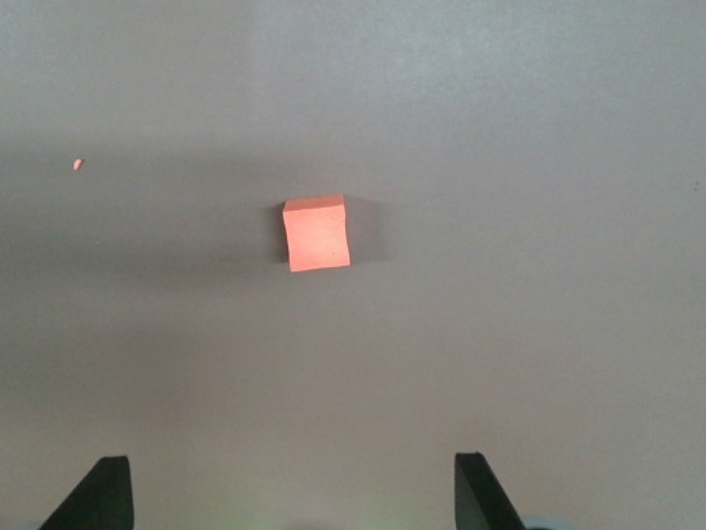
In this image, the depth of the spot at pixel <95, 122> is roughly 56.3 centimeters.
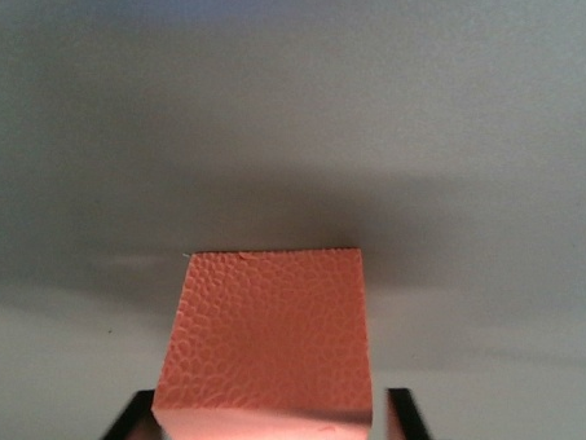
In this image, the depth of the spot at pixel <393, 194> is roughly 16.6 centimeters.
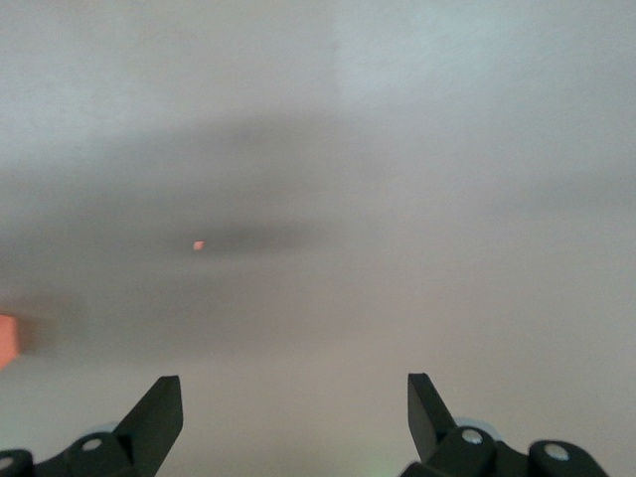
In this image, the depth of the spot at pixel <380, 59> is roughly 38.7 centimeters.
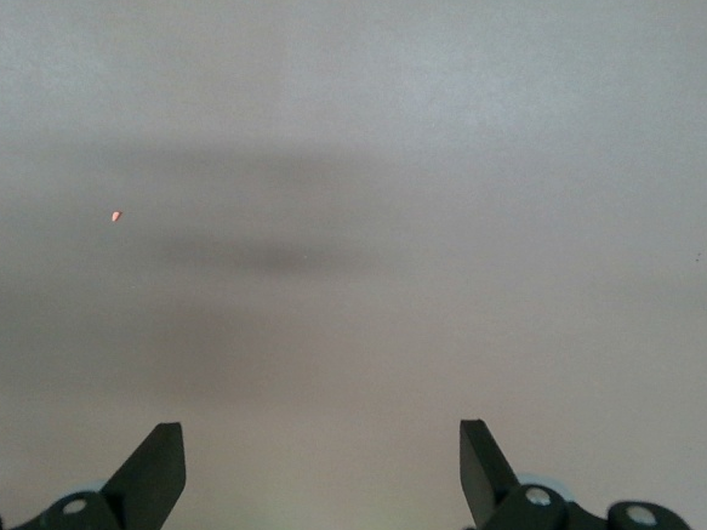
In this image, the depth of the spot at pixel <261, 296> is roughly 56.3 centimeters.
